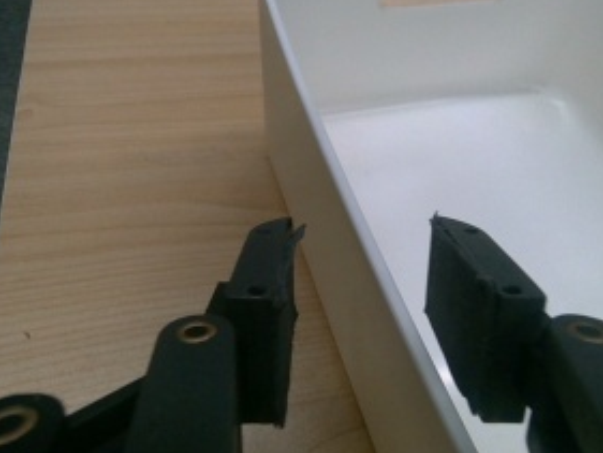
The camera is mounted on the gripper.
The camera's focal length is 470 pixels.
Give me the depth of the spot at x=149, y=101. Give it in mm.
Looks like 241 mm.
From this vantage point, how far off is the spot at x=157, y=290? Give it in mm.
That's 185 mm.
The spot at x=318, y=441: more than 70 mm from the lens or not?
Yes
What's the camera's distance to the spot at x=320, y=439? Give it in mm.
It's about 159 mm away.
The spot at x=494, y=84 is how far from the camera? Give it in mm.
258 mm, roughly.
